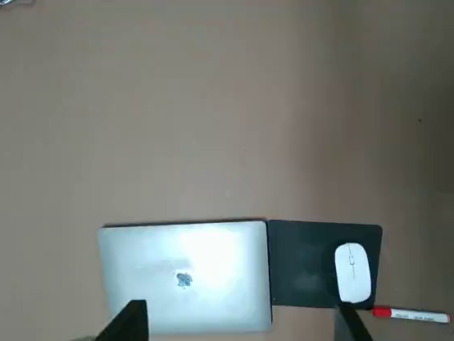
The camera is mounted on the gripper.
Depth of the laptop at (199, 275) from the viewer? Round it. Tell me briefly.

I'd say 23 inches.

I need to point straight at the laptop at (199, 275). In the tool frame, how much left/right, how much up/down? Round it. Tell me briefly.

You'd move 4 inches left and 5 inches down.

